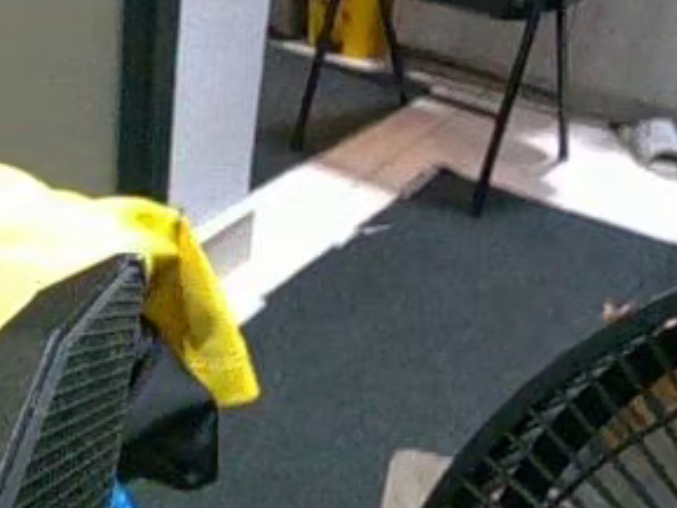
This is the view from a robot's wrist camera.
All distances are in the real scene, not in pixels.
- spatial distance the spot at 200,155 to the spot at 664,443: 101.5 cm.
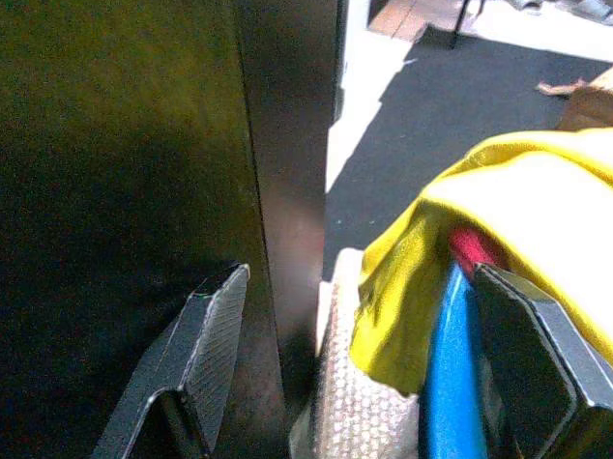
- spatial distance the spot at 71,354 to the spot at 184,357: 3.0 cm.
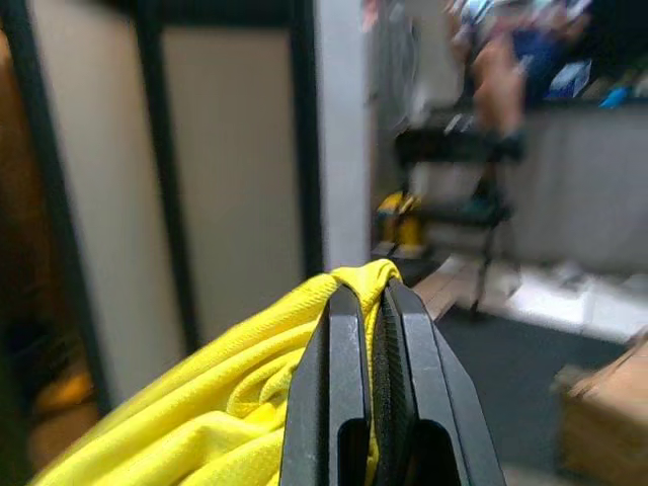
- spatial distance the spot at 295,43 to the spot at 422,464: 97.0 cm.
